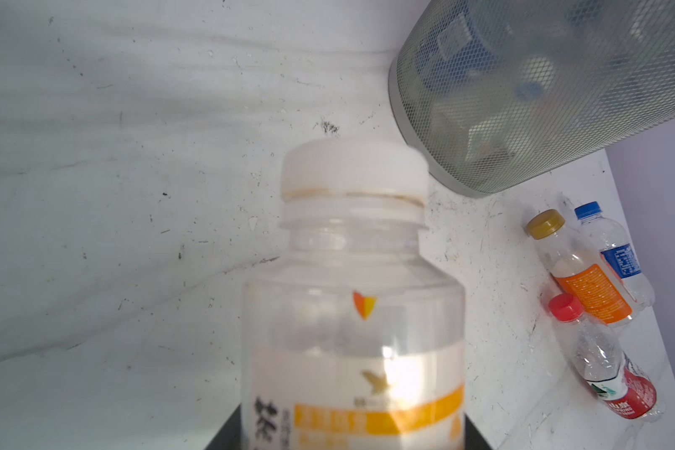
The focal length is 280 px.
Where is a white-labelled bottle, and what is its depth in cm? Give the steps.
Location: (619, 383)
Opposite edges: (582, 376), (620, 346)
Apparent span = sqrt((620 - 582)**2 + (376 - 346)**2) = 48 px
Actual span ~ 5.4 cm
Distance from the camera = focal length * actual span / apparent span = 280 * 5.4 / 48 = 31.5 cm
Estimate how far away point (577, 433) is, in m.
0.335
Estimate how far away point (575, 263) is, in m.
0.364
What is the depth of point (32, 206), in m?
0.159
